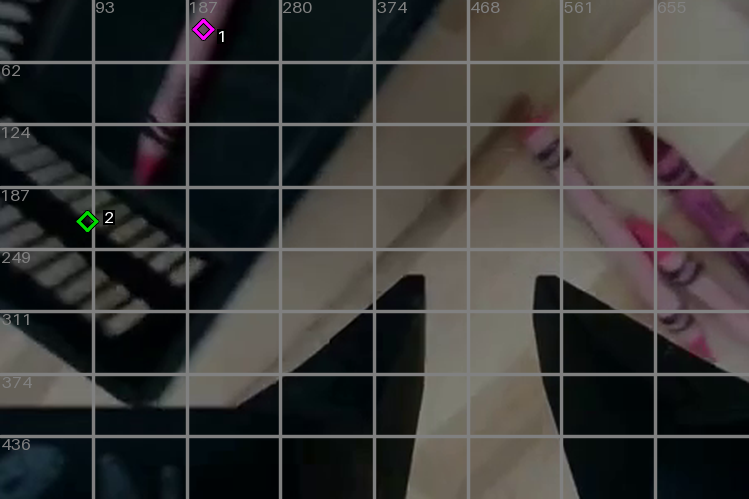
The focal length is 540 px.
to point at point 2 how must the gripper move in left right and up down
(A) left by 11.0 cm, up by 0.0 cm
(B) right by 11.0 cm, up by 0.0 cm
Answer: (A)
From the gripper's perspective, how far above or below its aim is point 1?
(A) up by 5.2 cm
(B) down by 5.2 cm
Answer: (A)
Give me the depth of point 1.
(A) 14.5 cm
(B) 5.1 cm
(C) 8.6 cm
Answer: (A)
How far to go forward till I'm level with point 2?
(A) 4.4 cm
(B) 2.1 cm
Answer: (A)
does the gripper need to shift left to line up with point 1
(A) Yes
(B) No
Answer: (A)
